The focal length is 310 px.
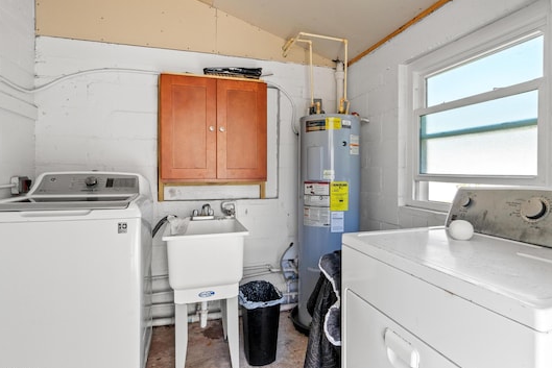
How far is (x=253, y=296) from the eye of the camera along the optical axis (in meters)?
2.18

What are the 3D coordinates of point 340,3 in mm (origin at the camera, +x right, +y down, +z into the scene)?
(424, -1176, 1948)

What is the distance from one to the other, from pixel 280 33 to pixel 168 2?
89cm

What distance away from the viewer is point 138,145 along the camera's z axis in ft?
7.78

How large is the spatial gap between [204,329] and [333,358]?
52.5 inches

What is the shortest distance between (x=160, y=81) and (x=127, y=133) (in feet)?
1.59

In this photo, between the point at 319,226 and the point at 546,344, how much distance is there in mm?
1697

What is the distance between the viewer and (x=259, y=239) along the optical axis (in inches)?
103

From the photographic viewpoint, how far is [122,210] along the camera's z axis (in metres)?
1.49

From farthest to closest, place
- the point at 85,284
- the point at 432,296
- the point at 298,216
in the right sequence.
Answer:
1. the point at 298,216
2. the point at 85,284
3. the point at 432,296

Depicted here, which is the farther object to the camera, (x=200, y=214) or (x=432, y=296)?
(x=200, y=214)

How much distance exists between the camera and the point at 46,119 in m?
2.24

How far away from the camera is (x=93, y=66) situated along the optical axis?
2286 mm

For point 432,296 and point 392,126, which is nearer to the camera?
point 432,296

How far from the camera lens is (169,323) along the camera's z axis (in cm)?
245

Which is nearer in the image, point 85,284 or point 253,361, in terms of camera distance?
point 85,284

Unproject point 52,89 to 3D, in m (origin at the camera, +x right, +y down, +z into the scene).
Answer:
(-1.55, -0.67, 2.24)

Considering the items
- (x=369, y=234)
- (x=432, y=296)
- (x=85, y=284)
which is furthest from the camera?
(x=85, y=284)

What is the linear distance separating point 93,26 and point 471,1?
8.02 feet

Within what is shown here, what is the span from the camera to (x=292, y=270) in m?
2.67

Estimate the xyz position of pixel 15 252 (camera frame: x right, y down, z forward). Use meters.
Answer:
(-1.10, 0.29, 1.40)

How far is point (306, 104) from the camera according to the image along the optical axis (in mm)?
2681

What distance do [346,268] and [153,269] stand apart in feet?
5.87
